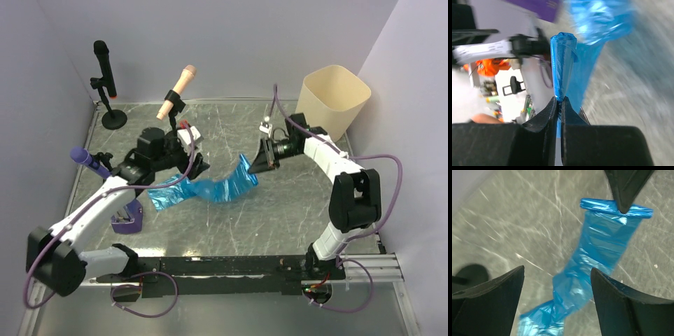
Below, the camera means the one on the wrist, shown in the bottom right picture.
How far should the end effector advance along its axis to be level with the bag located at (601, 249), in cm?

8.3

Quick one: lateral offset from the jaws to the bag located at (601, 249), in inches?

right 3.0

